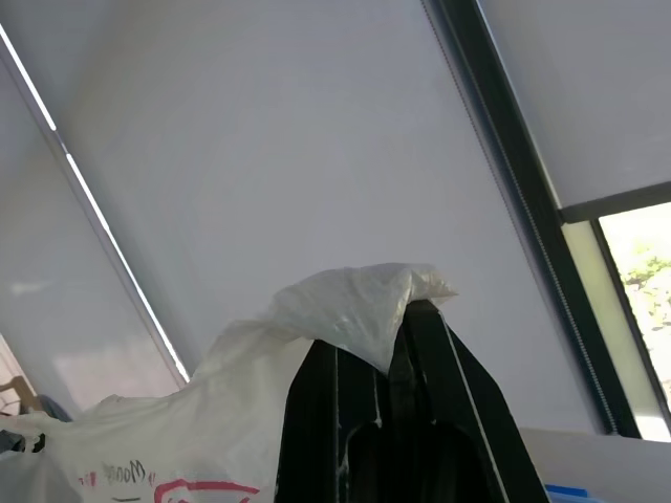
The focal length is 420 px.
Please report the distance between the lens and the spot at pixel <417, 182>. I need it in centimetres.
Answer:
It's 64.0 centimetres away.
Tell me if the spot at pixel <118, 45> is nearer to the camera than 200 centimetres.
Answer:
Yes
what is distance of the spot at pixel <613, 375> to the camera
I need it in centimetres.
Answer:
Roughly 63.1 centimetres.
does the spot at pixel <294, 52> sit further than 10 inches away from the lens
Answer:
Yes
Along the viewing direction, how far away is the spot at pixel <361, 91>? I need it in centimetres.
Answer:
Approximately 63.4 centimetres.
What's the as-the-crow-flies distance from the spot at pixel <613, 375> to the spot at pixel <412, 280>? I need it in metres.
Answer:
The distance is about 0.716 metres.
